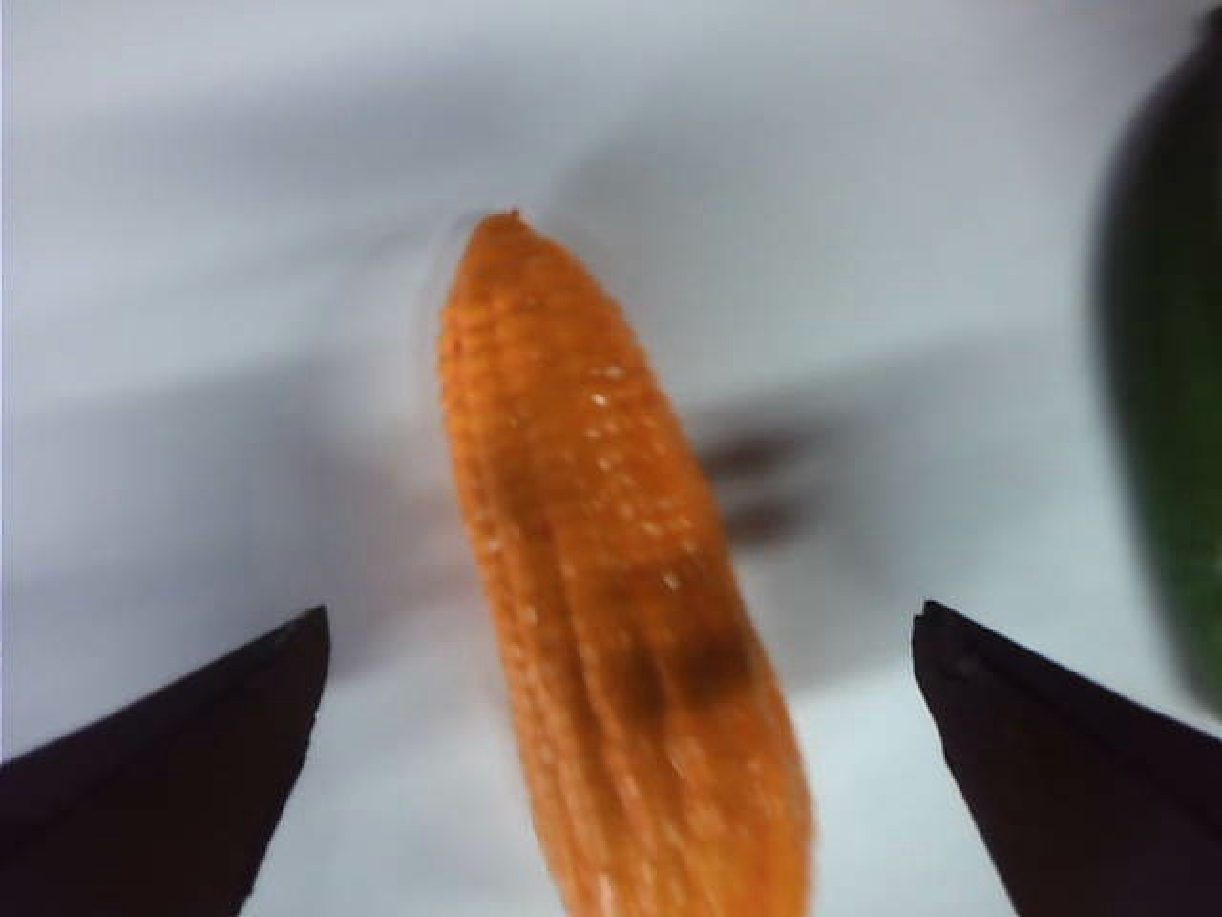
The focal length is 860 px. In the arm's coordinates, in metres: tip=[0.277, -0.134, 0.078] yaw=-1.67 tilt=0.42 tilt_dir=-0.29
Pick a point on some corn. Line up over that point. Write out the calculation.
Corn: at (592, 574)
Spot straight below the gripper: (624, 635)
Offset right in the image ~ -0.005 m
Offset up in the image ~ 0.010 m
Image right, in the arm's axes = (cos(yaw), sin(yaw)) = (cos(-1.67), sin(-1.67)) = (-0.099, -0.995)
Image up, in the arm's axes = (-sin(yaw), cos(yaw)) = (0.995, -0.099)
Move = offset right * image right + offset up * image up = -0.005 * (-0.099, -0.995) + 0.010 * (0.995, -0.099) = (0.010, 0.004) m
New position = tip + move = (0.277, -0.134) + (0.010, 0.004) = (0.287, -0.130) m
Distance to move = sqrt(0.010**2 + 0.004**2) = 0.011 m
Lined up before moving (within 0.02 m)? 0.011 < 0.02, so yes
